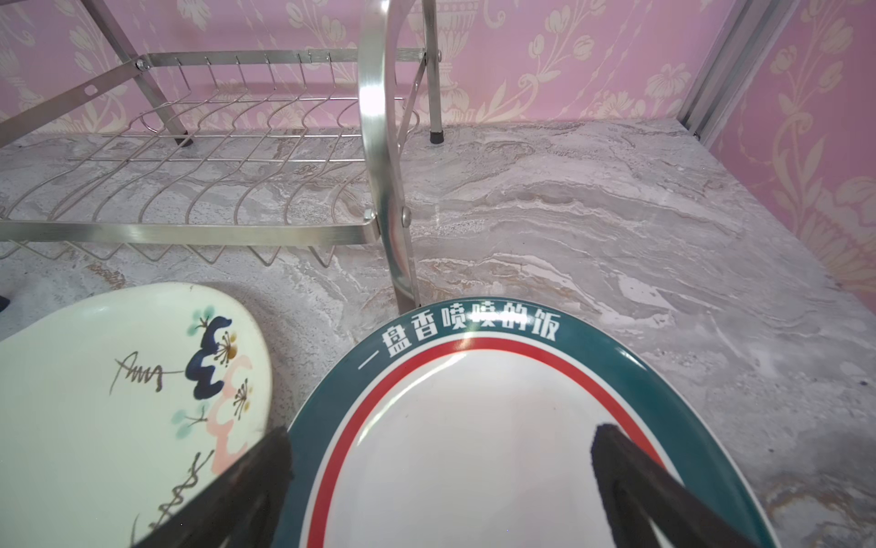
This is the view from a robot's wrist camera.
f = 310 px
> Ignoring the half of the frame that the part of the dish rack near (135, 172) is missing from, which half remains to look at, left or right?
Left
> If the cream round ceramic plate near (135, 379) were pushed sideways toward the image's nearest edge, would it go left or right?
Left
